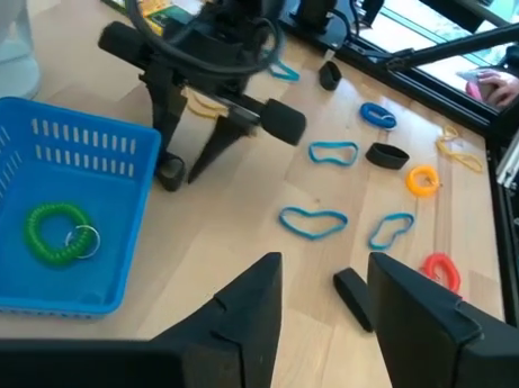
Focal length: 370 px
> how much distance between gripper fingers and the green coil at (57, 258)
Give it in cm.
Approximately 23.0 cm.
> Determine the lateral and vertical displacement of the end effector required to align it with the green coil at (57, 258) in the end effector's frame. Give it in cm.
17.6 cm to the left and 6.7 cm down.
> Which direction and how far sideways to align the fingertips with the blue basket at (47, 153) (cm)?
20.9 cm to the left.
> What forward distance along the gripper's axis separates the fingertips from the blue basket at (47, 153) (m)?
Approximately 0.194 m.
